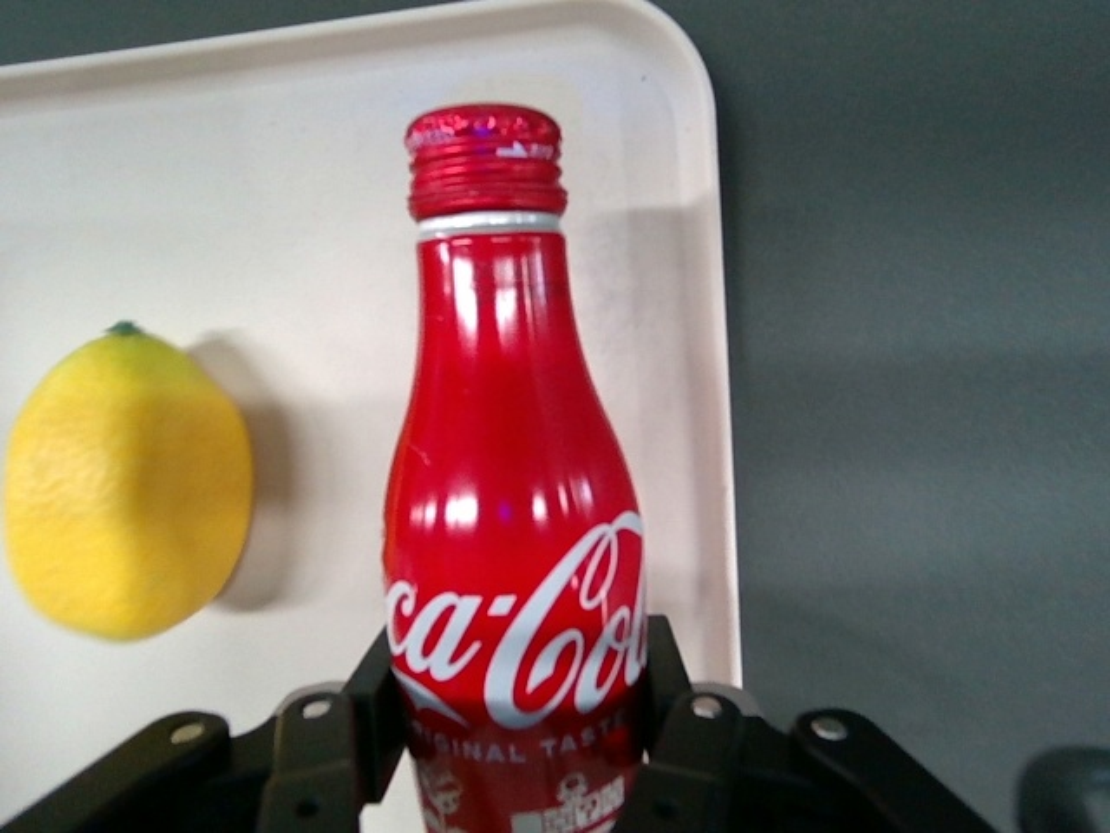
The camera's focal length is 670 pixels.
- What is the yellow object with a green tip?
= A lemon
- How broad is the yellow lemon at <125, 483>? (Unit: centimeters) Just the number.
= 6.5
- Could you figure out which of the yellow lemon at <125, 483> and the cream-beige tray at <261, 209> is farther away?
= cream-beige tray
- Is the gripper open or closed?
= The gripper is closed around an object it is holding.
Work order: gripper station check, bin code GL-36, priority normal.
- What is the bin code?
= The bin code is GL-36.
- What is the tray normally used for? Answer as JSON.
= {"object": "tray", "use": "holding and carrying items"}
